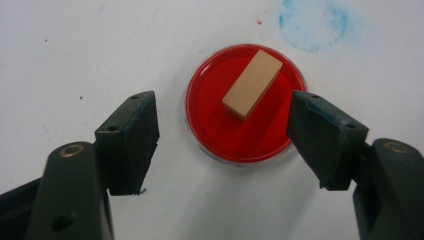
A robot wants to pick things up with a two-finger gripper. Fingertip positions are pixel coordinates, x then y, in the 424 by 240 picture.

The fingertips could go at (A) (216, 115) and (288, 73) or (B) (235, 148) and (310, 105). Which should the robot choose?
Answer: A

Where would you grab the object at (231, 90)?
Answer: [[225, 75], [277, 110]]

